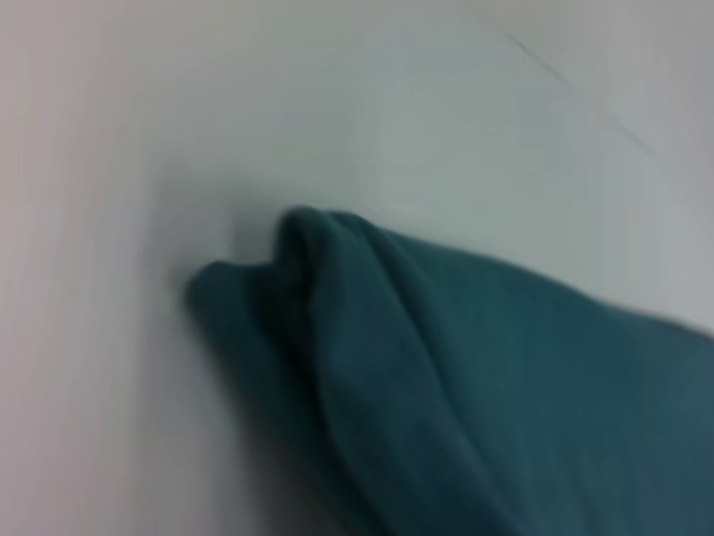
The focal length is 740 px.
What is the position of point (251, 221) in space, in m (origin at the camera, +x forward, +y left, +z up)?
(0.234, 0.034, 0.015)

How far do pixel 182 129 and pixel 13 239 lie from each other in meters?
0.068

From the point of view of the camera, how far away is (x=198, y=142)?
0.229 m

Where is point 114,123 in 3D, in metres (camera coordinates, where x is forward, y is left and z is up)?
(0.209, 0.069, 0.041)

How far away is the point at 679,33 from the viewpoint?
0.694 m

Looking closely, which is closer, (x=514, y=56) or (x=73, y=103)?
(x=73, y=103)

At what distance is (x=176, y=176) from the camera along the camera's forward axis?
0.219 metres

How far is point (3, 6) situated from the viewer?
0.196 metres

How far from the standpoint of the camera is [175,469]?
0.615ft

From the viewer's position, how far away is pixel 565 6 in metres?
0.504

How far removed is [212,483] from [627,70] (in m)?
0.474

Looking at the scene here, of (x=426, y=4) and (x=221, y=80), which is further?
(x=426, y=4)

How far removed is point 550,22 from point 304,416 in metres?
0.355

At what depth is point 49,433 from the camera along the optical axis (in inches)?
6.60

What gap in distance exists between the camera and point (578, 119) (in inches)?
17.97

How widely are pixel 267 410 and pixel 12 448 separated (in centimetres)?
7.1

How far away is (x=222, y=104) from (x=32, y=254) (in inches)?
3.47

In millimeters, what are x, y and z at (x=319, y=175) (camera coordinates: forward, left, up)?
(265, 14, 33)

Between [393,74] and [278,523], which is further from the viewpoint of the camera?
[393,74]

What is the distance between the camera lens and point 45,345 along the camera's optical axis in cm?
17.4

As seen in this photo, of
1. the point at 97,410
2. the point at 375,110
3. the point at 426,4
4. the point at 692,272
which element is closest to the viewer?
the point at 97,410

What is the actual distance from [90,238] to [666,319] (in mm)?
358

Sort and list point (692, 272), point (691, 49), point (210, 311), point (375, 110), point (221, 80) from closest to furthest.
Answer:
point (210, 311)
point (221, 80)
point (375, 110)
point (692, 272)
point (691, 49)
